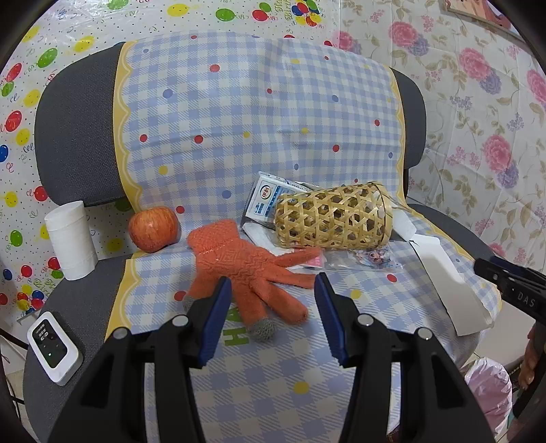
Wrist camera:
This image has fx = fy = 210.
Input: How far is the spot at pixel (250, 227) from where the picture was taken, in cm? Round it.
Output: 31
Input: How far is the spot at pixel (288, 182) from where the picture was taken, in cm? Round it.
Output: 29
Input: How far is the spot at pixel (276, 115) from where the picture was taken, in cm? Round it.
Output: 30
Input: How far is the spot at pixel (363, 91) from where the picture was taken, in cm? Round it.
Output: 34
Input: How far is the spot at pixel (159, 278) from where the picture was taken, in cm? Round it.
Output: 24
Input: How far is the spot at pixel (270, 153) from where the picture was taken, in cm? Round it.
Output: 32
